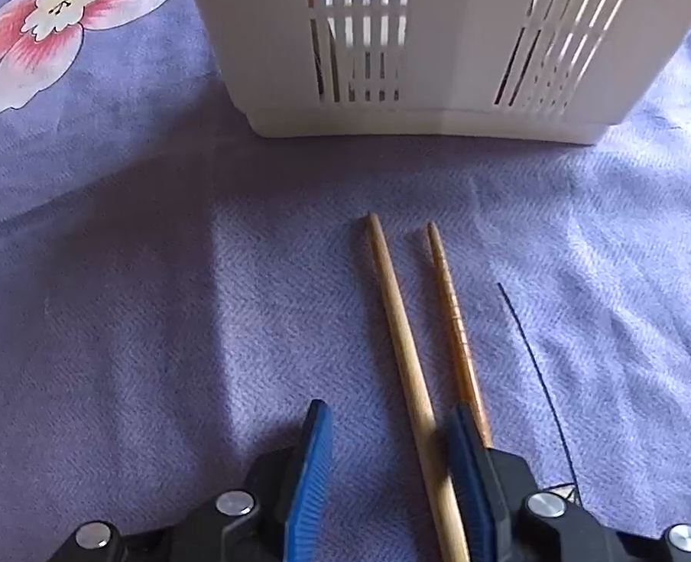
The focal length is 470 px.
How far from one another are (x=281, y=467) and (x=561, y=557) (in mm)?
59

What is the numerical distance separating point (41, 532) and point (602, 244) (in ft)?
0.703

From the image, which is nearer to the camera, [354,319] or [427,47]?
[427,47]

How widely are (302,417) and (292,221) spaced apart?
60 millimetres

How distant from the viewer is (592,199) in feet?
0.476

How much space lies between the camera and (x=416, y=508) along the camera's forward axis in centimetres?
11.7

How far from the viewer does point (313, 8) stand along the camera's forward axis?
100 millimetres

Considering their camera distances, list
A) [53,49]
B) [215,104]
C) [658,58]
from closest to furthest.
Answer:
[658,58]
[215,104]
[53,49]

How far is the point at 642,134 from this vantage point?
154mm

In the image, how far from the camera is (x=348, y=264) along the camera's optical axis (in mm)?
142

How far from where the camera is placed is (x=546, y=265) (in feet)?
0.453

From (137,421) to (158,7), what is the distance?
191mm

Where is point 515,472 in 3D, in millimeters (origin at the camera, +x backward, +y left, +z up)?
(-82, -33, -38)

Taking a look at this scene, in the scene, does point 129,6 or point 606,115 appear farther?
point 129,6

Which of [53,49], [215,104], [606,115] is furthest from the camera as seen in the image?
[53,49]

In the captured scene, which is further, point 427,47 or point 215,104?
point 215,104

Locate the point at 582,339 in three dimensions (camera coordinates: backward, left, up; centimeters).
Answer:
(-13.1, -7.3, -1.7)

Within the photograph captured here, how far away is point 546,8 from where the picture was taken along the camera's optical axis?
94 millimetres

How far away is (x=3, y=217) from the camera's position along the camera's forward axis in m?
0.157

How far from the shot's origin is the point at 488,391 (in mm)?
127

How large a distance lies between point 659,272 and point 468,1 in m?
0.109

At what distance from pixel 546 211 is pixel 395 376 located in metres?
0.074

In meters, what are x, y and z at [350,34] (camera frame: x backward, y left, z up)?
(-0.110, 0.000, 0.064)
